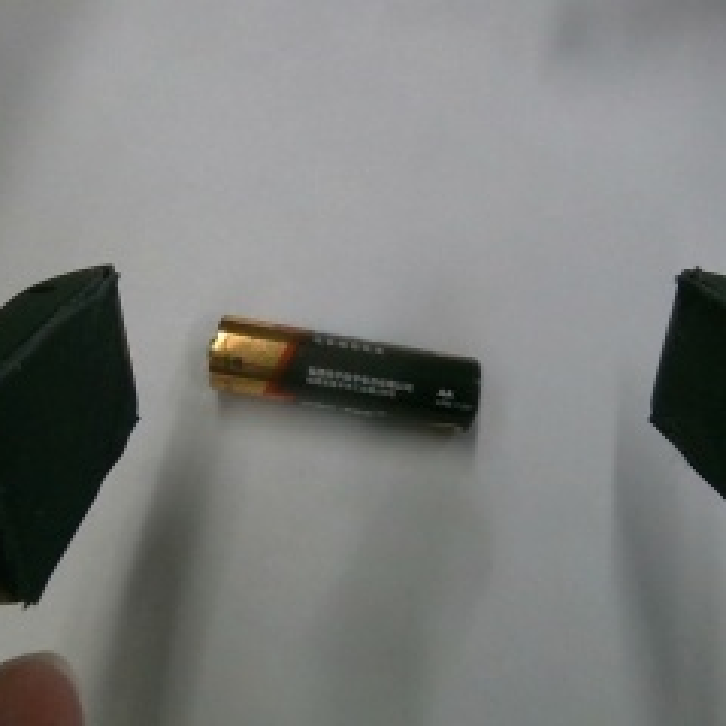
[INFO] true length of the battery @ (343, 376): 2 in
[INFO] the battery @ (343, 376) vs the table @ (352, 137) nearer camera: the battery
